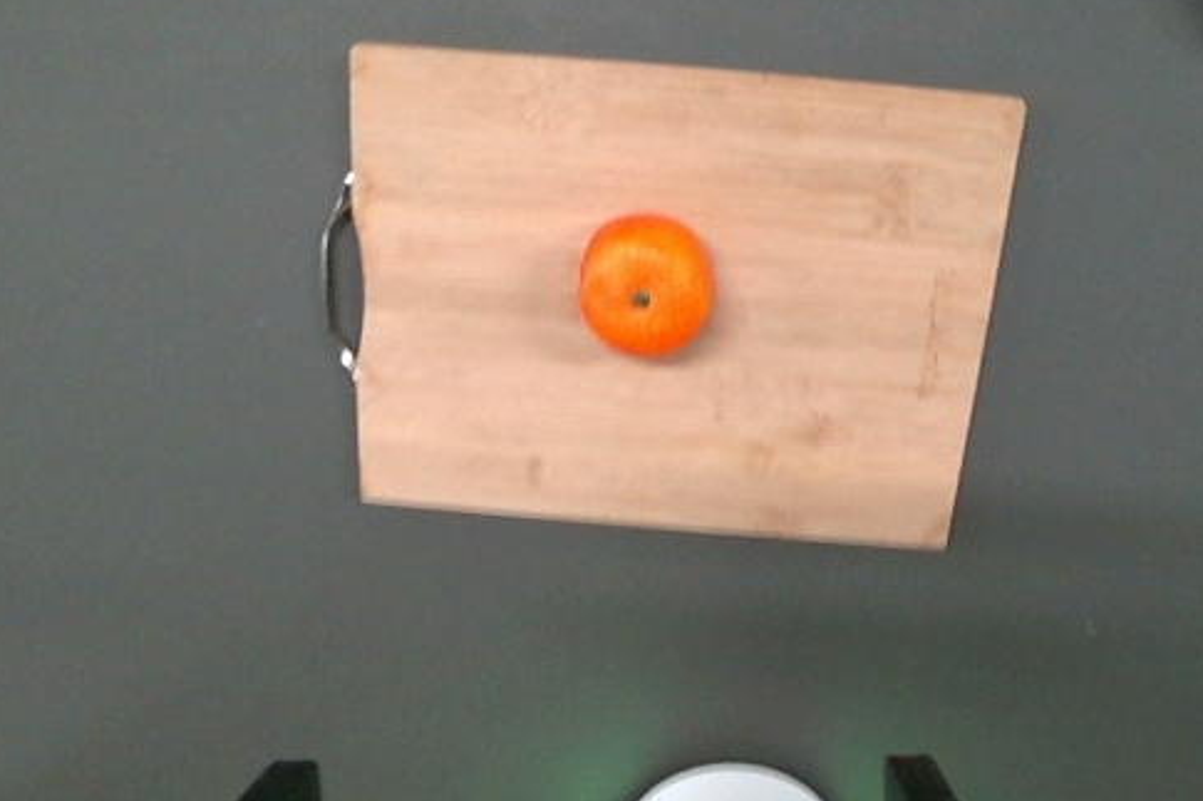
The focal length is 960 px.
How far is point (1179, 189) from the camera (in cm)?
48.7
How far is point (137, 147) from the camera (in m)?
0.491
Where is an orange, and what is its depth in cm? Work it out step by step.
Pixel: (646, 291)
Edge pixels: (647, 214), (647, 355)
Span in the image = 355 − 214 = 141 px
Real span ≈ 6.7 cm
Depth = focal length × real span / span in the image = 960 × 6.7 / 141 = 45.6 cm
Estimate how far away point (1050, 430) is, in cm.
52.7
